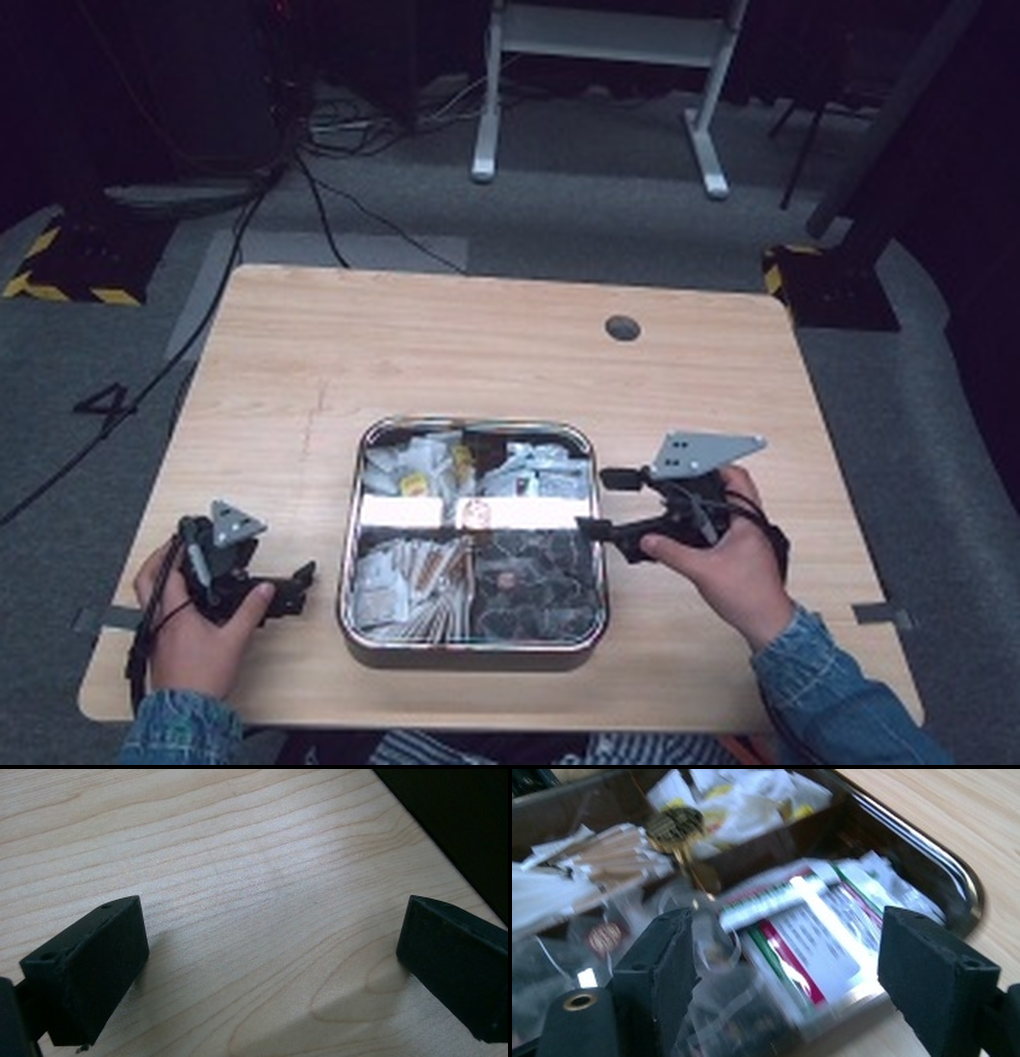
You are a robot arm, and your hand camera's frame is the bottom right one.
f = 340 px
> Determine the distance from the packets at (802, 930) to pixel (573, 786). (Unit: centimeters) Digits only.
21.2
> Does pixel (587, 833) or the packets at (802, 930) sit farther from the camera?
pixel (587, 833)
> Checking: how far is pixel (966, 837) from my camera right now? (Unit: centimeters) Digits only.
28.6
